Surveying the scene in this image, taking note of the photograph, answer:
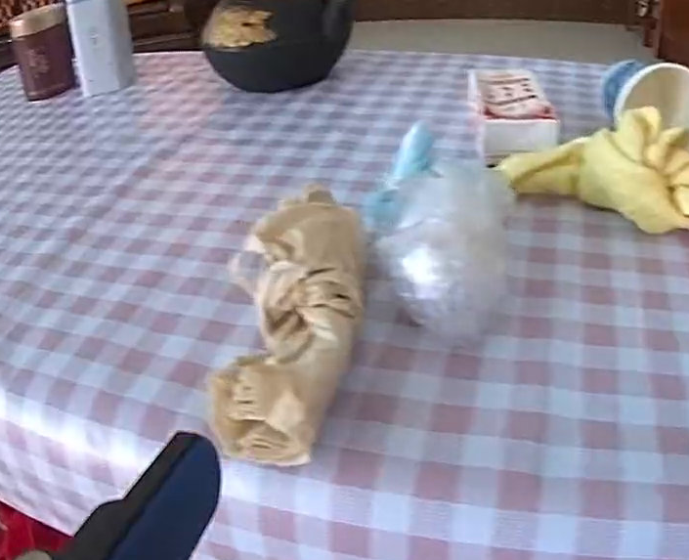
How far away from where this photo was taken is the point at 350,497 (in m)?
0.206

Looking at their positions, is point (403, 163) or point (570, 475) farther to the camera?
point (403, 163)

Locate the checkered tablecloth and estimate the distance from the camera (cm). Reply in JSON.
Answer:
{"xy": [580, 443], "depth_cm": 20.5}

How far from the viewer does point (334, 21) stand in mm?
504

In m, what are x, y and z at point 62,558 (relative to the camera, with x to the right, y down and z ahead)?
(-0.043, 0.040, 0.074)

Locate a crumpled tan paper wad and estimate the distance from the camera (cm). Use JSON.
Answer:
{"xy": [291, 319], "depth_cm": 25.5}

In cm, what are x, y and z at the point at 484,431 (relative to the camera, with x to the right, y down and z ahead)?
(5.1, 5.8, 21.6)

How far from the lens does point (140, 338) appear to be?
0.283 meters

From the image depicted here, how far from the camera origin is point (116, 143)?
492mm

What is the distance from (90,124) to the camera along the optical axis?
0.545 meters

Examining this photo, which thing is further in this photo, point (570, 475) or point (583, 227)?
point (583, 227)

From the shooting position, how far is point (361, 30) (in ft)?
8.047

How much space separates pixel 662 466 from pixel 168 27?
84.30 inches

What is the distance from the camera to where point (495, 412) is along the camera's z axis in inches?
8.79

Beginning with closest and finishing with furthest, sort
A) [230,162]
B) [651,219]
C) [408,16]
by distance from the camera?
1. [651,219]
2. [230,162]
3. [408,16]

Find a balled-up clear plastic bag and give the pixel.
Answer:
[448,250]

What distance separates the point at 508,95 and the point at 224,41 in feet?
0.862

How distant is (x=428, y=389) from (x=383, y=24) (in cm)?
259.4

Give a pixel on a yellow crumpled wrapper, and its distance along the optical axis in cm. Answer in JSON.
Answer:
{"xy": [638, 172], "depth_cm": 29.1}

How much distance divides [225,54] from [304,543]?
0.436 m

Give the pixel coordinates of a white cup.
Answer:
[663, 99]

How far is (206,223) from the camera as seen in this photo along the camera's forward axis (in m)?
0.364
